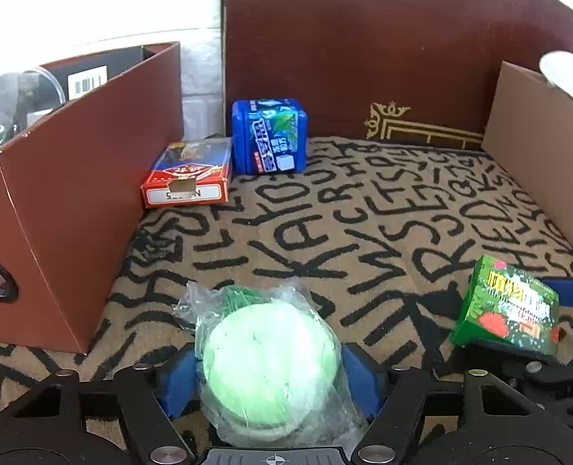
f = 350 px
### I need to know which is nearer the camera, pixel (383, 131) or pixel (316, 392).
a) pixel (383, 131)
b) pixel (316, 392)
b

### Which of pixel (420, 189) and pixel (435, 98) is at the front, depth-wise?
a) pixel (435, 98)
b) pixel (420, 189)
b

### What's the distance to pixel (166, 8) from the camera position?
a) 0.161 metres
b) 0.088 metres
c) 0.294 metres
c

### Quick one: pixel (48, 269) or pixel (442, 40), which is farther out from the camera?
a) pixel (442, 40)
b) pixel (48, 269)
a

